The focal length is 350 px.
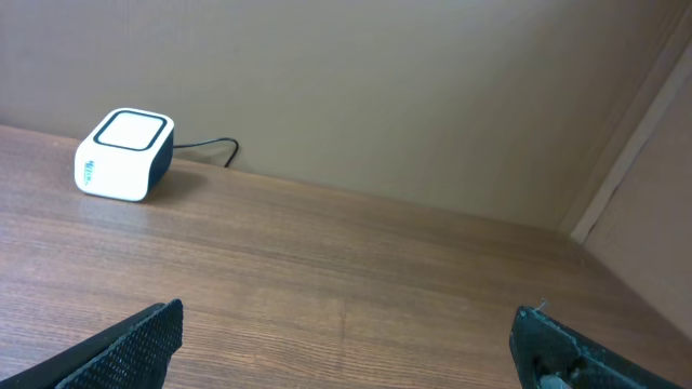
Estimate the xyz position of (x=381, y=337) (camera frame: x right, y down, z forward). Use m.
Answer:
(0.038, 0.143, 0.346)

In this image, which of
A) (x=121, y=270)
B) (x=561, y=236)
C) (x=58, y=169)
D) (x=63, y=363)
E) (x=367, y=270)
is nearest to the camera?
(x=63, y=363)

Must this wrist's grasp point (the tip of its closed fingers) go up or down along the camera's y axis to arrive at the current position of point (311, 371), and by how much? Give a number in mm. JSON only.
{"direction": "down", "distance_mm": 115}

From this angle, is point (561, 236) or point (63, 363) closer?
point (63, 363)

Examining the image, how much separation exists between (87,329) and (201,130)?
383 mm

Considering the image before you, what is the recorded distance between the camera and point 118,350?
0.072 m

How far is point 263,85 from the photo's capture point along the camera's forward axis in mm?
568

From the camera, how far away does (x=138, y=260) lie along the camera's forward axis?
14.37 inches

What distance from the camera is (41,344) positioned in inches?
10.38

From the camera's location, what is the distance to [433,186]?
657mm

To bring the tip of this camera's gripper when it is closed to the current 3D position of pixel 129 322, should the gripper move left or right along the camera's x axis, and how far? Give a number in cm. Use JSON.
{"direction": "left", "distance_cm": 4.8}

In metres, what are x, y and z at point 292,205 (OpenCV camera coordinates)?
(-0.078, 0.019, 0.551)

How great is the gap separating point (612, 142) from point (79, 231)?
833 mm

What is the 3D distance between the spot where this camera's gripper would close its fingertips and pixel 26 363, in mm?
287

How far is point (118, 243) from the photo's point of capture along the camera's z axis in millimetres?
382

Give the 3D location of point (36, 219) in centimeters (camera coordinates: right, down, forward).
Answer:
(-34.1, 2.9, 38.6)

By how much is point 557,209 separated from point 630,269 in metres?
0.155

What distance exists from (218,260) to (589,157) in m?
0.662

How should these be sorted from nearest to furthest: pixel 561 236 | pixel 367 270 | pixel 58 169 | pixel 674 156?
1. pixel 367 270
2. pixel 58 169
3. pixel 674 156
4. pixel 561 236

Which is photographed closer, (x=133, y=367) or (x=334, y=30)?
(x=133, y=367)

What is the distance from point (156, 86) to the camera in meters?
0.564

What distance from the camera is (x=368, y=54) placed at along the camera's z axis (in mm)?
554

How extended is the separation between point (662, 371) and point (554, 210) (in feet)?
1.113

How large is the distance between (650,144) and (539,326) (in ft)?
2.350

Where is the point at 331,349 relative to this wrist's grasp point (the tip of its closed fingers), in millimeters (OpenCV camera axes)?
(-10, 108, 226)

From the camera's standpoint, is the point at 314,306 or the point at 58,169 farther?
the point at 58,169

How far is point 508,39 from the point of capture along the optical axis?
55.3 cm
